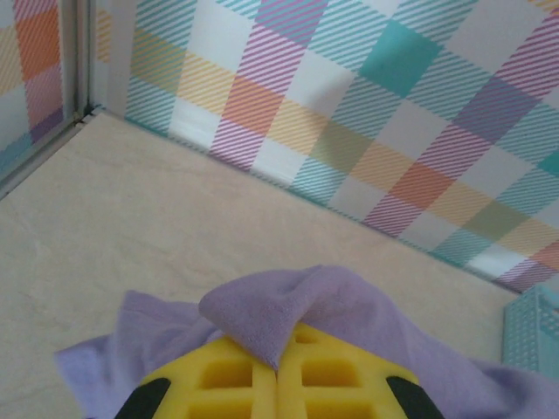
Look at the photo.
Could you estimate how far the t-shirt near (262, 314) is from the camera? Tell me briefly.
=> Maybe 7.7 cm.
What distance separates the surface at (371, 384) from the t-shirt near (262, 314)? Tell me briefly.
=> Estimated: 2.7 cm.
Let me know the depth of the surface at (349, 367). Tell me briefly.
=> The camera is 6.9 cm from the surface at (349, 367).
